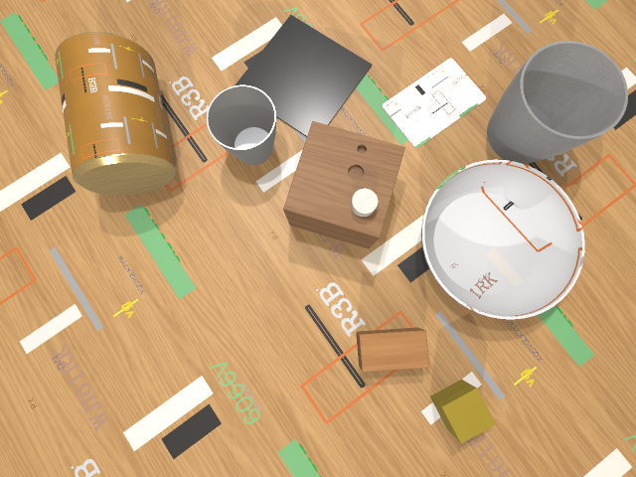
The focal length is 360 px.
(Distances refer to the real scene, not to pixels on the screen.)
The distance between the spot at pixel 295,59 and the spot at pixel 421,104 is 12.9 cm.
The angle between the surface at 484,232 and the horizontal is 0 degrees.
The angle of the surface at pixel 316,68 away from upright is 90 degrees.
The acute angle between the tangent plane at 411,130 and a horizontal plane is 0 degrees.
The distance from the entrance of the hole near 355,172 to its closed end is 0.3 cm.
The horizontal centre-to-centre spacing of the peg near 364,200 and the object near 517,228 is 11.6 cm.
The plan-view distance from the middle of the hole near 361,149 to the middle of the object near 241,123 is 9.7 cm.
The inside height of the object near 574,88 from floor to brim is 6.8 cm.
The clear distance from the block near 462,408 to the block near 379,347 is 2.8 cm.
